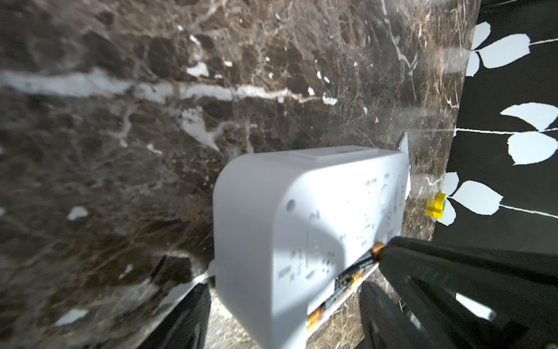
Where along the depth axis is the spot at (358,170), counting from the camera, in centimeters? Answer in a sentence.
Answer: The z-distance from the camera to the spot at (358,170) is 9.7 centimeters.
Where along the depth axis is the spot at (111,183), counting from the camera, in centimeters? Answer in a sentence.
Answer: The z-distance from the camera to the spot at (111,183) is 7.4 centimeters.
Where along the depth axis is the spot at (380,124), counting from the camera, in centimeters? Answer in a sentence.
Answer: The z-distance from the camera to the spot at (380,124) is 22.1 centimeters.
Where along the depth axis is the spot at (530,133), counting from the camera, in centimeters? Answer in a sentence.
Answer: The z-distance from the camera to the spot at (530,133) is 49.2 centimeters.
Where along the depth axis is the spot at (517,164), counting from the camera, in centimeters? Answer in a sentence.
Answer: The z-distance from the camera to the spot at (517,164) is 50.4 centimeters.
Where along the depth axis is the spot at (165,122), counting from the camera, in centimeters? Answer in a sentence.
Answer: The z-distance from the camera to the spot at (165,122) is 8.3 centimeters.
